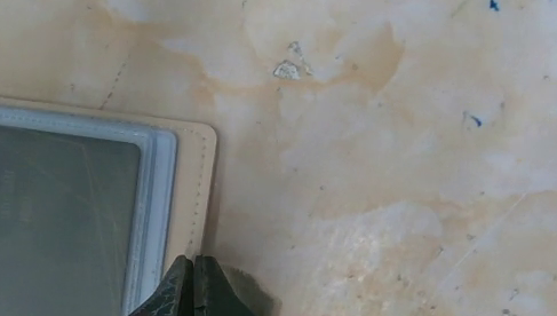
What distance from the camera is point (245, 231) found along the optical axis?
15.5cm

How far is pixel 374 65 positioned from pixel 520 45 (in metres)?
0.04

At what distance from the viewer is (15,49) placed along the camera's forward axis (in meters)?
0.15

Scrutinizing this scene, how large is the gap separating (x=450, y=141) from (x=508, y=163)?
0.02 m

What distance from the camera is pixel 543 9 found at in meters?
0.16

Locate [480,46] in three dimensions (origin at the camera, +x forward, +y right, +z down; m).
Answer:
(0.160, 0.060, -0.033)

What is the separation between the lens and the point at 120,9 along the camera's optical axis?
15.3cm

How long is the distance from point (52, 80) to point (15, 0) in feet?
0.09

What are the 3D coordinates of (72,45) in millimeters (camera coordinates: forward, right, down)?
(152, -65, -36)

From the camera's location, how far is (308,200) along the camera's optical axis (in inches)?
6.14

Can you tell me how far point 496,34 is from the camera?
0.16 m

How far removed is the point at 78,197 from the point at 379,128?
9.6 cm

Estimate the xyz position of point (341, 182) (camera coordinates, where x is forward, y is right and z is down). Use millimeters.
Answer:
(157, 19, 8)

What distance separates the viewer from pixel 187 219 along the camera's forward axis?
0.500ft

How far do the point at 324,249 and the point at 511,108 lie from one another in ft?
0.23

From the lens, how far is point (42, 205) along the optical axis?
0.15m

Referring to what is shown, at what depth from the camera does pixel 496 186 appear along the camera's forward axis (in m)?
0.16

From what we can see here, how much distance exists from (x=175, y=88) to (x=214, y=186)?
3.3 centimetres
